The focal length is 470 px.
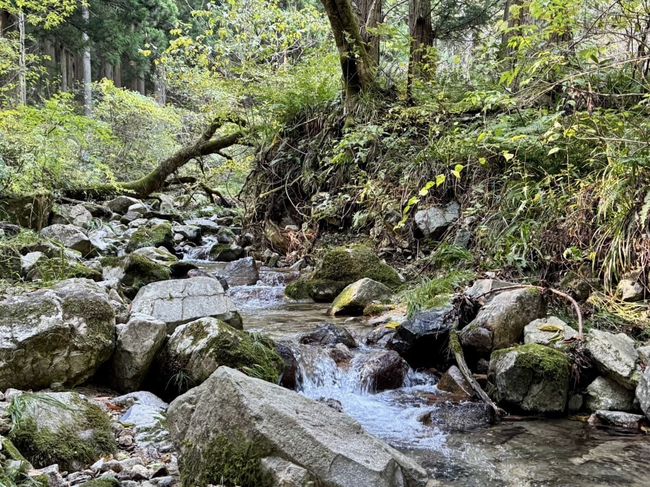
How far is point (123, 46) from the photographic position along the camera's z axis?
2031cm

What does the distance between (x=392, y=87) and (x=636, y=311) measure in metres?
5.78

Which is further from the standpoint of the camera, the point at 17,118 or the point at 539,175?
the point at 17,118

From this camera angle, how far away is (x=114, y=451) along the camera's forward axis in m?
2.26

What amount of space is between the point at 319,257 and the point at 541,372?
4915mm

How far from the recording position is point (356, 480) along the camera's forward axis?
5.89 feet

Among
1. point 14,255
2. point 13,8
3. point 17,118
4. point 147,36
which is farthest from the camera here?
point 147,36

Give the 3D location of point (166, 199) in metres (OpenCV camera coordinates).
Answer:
(-4.97, -1.38, 14.84)

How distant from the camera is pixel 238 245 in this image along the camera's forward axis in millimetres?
9672

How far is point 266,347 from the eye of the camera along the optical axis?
351 centimetres

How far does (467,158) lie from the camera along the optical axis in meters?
6.35

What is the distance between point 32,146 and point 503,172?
6.41 metres

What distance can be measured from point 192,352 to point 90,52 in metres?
21.9

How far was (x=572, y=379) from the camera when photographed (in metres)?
3.41

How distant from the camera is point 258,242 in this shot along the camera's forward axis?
9.60 metres

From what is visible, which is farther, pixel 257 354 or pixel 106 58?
pixel 106 58

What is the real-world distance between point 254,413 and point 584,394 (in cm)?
259

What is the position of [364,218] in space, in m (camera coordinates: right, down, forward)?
(0.63, -0.39, 7.50)

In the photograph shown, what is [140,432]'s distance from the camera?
2471 mm

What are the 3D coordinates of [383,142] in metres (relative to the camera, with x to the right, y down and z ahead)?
(0.94, -1.62, 7.59)

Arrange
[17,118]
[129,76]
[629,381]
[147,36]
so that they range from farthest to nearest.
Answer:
[129,76] > [147,36] > [17,118] > [629,381]

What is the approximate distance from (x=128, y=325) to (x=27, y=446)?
112 cm

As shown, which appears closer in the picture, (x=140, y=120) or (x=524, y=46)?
(x=524, y=46)
